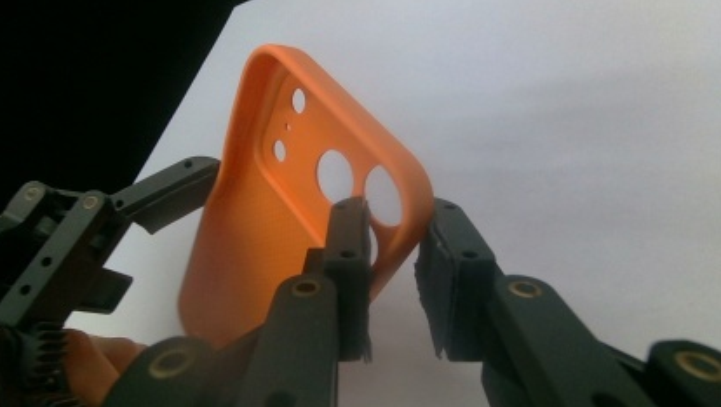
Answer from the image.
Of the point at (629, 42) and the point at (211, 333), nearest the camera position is the point at (211, 333).
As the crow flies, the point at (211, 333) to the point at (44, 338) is 2.5 in.
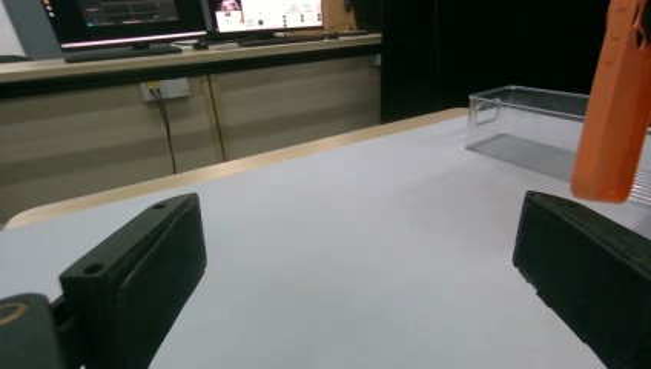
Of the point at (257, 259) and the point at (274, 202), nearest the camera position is the point at (257, 259).
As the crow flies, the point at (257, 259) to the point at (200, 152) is 50.9 in.
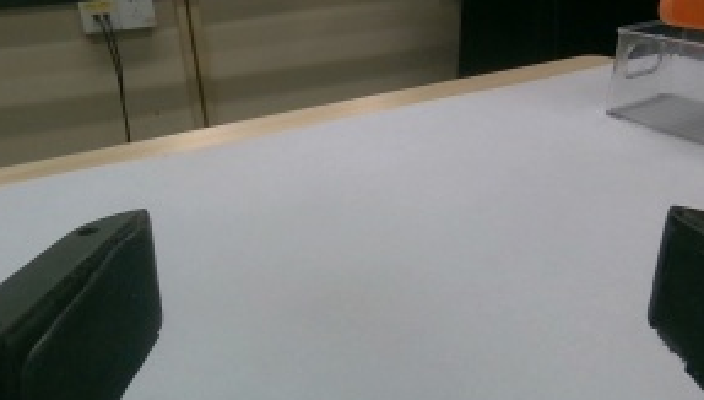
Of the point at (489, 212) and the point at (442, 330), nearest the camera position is the point at (442, 330).
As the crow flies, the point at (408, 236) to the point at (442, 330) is 2.9 in.
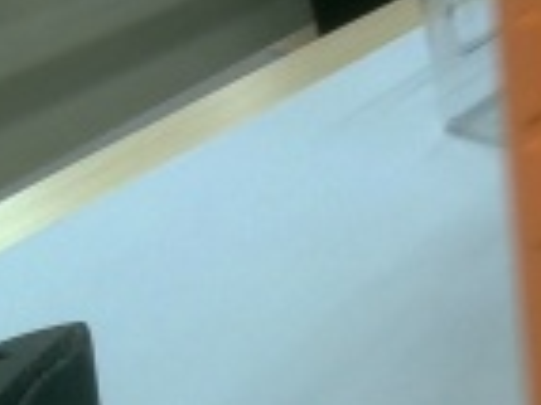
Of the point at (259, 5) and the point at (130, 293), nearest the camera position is the point at (130, 293).
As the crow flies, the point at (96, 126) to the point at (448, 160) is 52.3 in.
